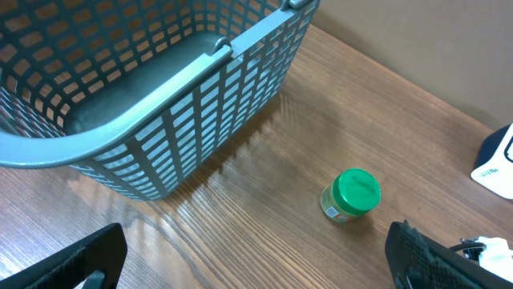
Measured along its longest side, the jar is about 95 millimetres.
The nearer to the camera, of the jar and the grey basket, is the jar.
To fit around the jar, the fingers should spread 62 millimetres.
